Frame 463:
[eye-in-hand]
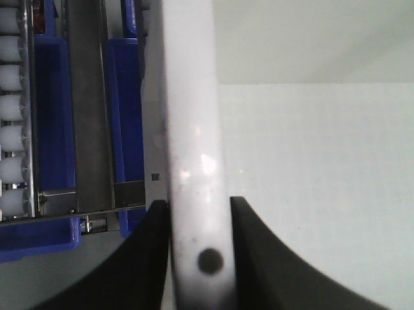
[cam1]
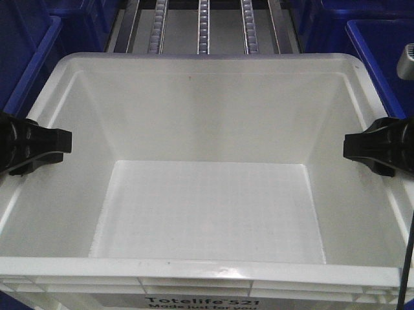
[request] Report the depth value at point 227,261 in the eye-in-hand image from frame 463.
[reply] 3.3 inches
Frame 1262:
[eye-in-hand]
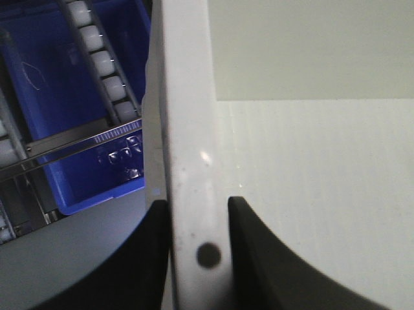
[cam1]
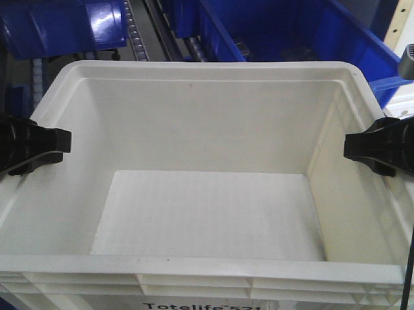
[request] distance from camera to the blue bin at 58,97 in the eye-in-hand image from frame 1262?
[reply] 32.7 inches
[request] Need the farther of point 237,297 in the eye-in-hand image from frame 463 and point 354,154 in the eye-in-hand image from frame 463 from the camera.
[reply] point 354,154 in the eye-in-hand image from frame 463
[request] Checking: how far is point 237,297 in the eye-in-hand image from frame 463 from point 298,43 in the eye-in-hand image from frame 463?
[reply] 8.2 inches
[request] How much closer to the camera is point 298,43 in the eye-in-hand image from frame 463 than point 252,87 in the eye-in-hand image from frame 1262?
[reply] 2.8 inches
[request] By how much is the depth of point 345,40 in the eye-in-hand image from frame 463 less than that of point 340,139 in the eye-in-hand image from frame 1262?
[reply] 3.3 inches
